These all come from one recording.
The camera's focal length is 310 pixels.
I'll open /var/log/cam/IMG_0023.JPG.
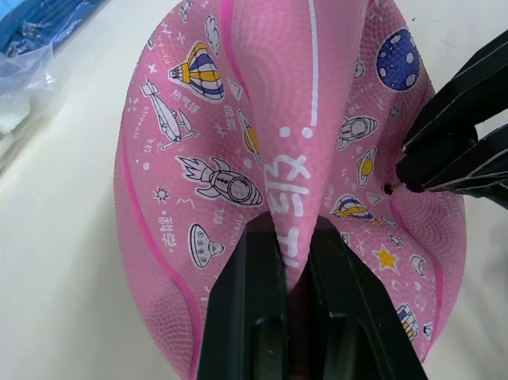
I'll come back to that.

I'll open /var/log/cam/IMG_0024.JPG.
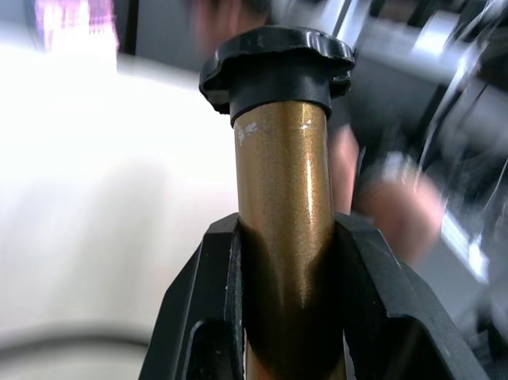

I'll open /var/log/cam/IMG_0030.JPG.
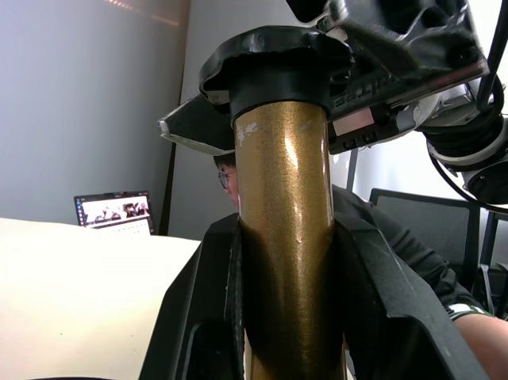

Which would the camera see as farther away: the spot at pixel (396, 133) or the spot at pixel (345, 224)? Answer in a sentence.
The spot at pixel (396, 133), it's more distant.
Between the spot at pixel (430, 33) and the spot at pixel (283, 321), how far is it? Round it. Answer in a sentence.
I get 3 inches.
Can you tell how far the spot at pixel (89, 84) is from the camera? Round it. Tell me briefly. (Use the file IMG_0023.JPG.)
Depth: 12 inches.
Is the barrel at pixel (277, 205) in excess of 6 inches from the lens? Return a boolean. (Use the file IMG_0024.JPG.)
False
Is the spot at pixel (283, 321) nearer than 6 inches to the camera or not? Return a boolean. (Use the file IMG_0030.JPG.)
True
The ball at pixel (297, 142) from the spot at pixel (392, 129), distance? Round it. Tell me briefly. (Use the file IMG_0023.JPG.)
3 inches
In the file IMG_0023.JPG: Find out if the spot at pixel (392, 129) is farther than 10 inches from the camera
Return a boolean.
False
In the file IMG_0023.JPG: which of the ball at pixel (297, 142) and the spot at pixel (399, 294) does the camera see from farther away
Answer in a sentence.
It would be the spot at pixel (399, 294).
